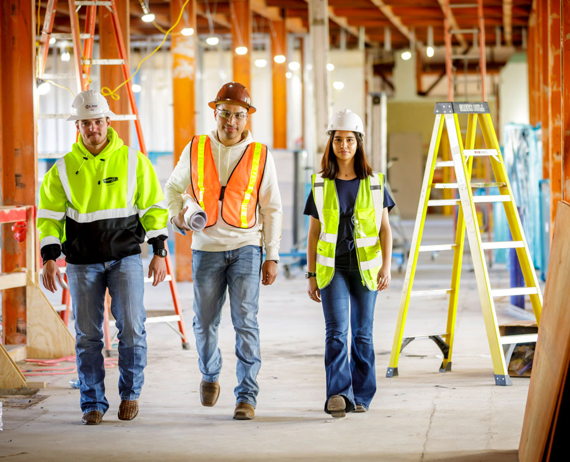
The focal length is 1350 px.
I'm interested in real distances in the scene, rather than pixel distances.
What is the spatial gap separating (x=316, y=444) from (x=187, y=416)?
4.46ft

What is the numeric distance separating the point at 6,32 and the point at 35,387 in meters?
3.46

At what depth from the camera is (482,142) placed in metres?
38.8

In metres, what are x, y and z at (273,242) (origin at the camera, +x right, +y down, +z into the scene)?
(-0.07, 0.07, 8.08)

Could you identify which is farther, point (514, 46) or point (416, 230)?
point (514, 46)

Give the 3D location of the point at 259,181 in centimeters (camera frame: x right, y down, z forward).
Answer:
(-15, -30, 805)

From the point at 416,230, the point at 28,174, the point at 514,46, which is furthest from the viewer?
the point at 514,46

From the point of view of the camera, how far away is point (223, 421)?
25.8ft

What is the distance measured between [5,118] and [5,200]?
0.71m

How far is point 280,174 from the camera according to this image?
23798 mm

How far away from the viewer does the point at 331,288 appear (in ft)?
25.3

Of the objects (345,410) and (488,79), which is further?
(488,79)

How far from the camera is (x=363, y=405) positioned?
809cm

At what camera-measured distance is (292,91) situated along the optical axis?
105ft

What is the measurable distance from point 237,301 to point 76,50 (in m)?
3.58

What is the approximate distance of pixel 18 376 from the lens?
932 centimetres

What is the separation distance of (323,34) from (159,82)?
15546 mm

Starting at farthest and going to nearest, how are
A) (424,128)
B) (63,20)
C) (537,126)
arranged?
(424,128) > (63,20) > (537,126)

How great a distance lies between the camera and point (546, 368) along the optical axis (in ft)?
19.8

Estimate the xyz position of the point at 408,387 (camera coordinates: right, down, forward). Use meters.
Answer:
(0.84, 1.07, 9.22)

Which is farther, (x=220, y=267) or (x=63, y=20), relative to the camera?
(x=63, y=20)

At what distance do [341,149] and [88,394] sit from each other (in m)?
2.05

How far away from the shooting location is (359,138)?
8029 mm
